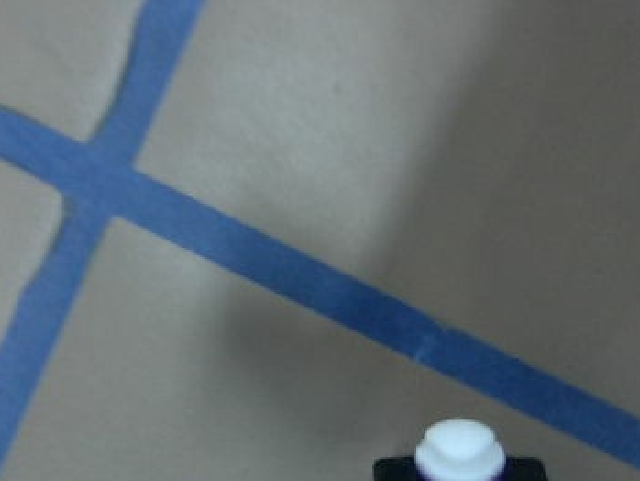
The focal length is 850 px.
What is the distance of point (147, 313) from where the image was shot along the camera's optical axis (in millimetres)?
173

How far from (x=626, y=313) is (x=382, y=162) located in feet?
0.187

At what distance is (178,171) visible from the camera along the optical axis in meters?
0.164

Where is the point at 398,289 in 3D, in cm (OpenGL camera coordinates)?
(1.6, -1.0, -16.7)

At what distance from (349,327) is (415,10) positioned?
63 mm

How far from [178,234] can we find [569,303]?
0.078 meters

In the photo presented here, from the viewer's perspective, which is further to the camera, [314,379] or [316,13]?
[314,379]

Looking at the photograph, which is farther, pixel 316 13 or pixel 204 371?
pixel 204 371

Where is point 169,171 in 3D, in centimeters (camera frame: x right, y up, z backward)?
(-2.8, 1.3, -16.4)

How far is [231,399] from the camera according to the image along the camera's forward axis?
17.7 cm

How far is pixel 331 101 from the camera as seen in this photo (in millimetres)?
158

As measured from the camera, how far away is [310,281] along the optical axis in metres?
0.168

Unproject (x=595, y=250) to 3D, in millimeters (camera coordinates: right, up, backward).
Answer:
(53, -2, -162)

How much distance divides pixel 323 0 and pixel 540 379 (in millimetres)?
86

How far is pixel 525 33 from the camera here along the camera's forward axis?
0.497 feet

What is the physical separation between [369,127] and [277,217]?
0.082 feet

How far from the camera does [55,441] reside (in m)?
0.182

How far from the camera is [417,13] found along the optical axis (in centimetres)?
15.2

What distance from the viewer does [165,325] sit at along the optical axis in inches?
6.82

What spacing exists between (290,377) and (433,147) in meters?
0.055
